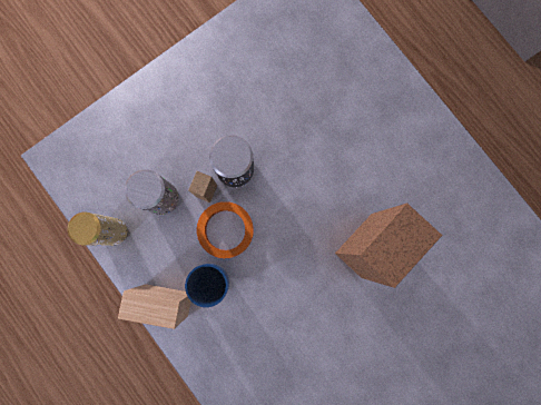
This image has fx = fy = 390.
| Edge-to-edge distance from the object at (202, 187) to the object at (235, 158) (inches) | 0.4 |
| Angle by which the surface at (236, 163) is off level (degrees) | 0 |
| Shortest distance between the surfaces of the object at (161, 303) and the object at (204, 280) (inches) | 0.4 |
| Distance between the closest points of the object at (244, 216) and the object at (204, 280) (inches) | 0.6 |
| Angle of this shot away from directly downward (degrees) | 7 |
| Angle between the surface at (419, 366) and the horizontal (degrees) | 0 |
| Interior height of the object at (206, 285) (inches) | 4.1 |
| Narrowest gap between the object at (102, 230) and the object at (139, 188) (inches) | 2.1 |
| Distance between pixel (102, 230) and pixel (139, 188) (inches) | 3.6 |
